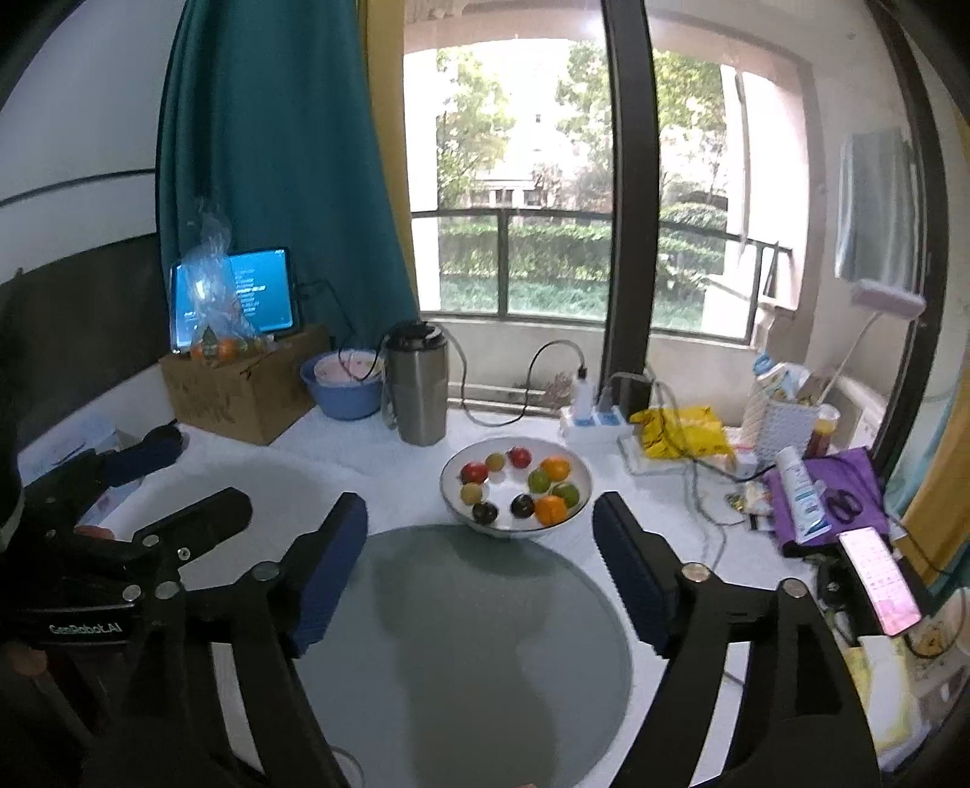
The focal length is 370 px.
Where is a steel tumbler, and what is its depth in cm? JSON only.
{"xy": [417, 388], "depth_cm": 49.9}
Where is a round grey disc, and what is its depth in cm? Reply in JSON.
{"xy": [473, 637], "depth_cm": 26.6}
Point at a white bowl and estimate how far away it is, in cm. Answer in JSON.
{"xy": [505, 485], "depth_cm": 45.0}
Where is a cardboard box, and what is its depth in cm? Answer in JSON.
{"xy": [243, 388], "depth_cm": 46.3}
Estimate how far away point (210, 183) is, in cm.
50.1
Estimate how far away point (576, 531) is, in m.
0.380
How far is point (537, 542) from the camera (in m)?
0.369
